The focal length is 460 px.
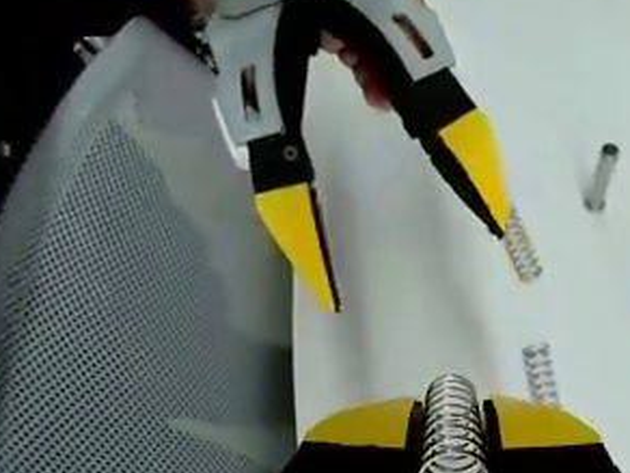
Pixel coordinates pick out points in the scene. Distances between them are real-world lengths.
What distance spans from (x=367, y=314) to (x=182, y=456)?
148mm

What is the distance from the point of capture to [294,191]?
16.7 centimetres

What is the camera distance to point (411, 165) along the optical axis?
33.4 cm

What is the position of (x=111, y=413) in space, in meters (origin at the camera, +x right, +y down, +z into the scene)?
(-0.116, 0.094, 0.219)

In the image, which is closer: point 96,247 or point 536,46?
point 96,247

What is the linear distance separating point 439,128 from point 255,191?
0.238 feet

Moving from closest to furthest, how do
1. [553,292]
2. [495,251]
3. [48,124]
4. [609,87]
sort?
[48,124], [553,292], [495,251], [609,87]

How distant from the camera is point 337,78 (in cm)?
41.4

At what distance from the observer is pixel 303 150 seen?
0.17 metres

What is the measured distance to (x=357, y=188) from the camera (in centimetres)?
33.9

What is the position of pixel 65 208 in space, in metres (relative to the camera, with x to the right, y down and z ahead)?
(-0.142, -0.012, 0.228)

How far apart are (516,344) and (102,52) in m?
0.31

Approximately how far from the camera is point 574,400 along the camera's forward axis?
21.3 centimetres

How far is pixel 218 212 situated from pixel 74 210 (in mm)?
109

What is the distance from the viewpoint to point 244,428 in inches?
10.76

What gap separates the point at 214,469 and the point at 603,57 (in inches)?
17.73

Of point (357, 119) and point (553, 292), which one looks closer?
point (553, 292)

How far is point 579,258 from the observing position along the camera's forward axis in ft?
0.83

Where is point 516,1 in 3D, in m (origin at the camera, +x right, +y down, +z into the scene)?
(0.203, -0.253, 0.405)

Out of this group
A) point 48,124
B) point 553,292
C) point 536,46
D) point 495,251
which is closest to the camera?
point 48,124

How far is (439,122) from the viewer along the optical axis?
0.16 metres

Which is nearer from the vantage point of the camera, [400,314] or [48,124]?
[48,124]

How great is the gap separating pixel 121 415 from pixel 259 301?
0.13m
